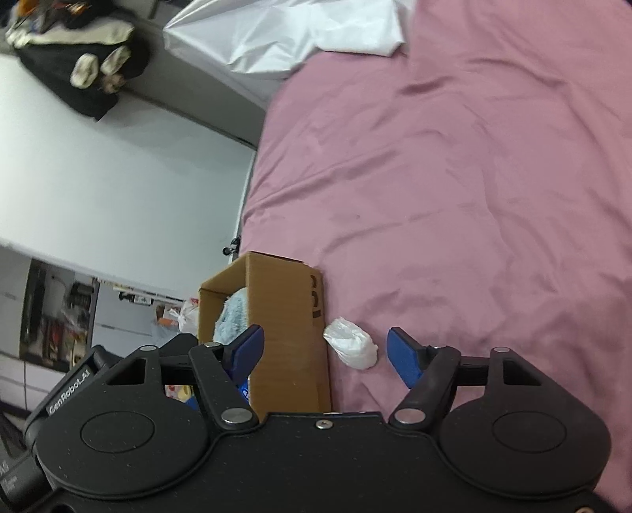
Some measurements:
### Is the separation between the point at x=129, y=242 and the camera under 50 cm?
No

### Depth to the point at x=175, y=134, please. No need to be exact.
128 cm

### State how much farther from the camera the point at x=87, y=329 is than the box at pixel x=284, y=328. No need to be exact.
144 cm

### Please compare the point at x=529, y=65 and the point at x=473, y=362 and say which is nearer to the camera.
The point at x=473, y=362

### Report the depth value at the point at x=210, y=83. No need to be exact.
110 cm

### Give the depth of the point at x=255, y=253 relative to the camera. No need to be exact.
28 cm

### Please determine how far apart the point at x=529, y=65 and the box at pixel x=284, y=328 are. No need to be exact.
33 cm

